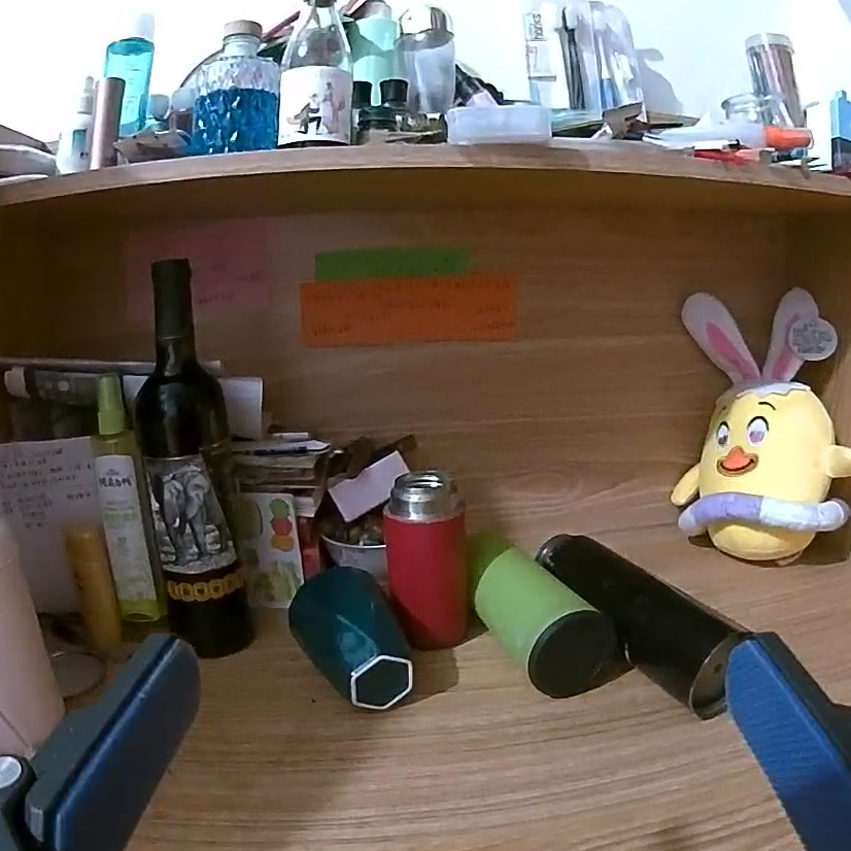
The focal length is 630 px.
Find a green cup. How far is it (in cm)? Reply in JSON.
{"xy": [536, 617], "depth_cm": 39.6}
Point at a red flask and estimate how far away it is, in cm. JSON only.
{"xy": [424, 560], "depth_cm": 44.2}
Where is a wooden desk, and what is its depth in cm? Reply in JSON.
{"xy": [422, 834], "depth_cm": 28.3}
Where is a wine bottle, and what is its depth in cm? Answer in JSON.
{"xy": [185, 463], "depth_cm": 40.1}
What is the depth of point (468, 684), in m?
0.417
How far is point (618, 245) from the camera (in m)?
0.601
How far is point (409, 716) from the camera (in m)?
0.383
